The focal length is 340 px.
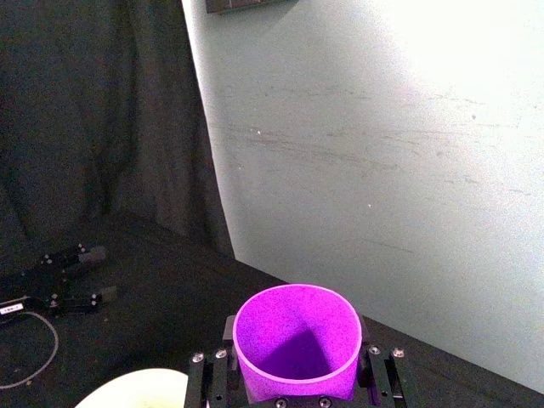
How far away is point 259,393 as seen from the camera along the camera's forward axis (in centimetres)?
12.7

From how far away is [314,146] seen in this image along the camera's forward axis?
0.796 metres

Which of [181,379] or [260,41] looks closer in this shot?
[181,379]

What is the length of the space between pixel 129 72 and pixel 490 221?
882mm

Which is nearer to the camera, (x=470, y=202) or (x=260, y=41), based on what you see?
(x=470, y=202)

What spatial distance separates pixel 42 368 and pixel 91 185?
0.539 meters

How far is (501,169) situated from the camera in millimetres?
569

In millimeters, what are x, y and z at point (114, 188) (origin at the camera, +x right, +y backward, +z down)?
(-429, -910, -45)

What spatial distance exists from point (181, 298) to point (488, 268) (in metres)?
0.573

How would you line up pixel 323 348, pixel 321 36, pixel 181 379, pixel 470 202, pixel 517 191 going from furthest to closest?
pixel 321 36, pixel 470 202, pixel 517 191, pixel 181 379, pixel 323 348

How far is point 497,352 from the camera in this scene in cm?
68.6

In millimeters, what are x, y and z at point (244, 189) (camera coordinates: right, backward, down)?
(-81, -1006, -47)

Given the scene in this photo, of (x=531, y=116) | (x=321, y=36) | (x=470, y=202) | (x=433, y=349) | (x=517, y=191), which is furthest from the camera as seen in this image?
(x=321, y=36)

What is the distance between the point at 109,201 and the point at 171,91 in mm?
345

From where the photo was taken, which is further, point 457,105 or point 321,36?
point 321,36

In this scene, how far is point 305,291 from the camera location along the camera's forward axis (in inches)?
6.18

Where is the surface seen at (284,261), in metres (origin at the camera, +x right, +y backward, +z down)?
(0.039, -1.005, 0.170)

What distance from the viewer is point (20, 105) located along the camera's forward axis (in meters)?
0.717

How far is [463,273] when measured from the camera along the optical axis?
671mm

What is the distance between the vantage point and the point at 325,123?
754 millimetres

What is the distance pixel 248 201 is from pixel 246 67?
37.6 centimetres

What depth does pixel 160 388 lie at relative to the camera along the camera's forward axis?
0.334 meters

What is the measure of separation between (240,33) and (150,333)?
70.4 centimetres
